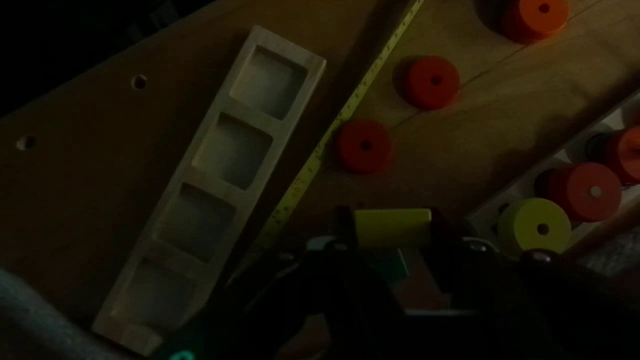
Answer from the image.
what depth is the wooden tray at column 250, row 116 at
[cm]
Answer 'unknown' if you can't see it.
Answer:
23.7
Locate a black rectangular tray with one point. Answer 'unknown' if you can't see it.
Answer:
unknown
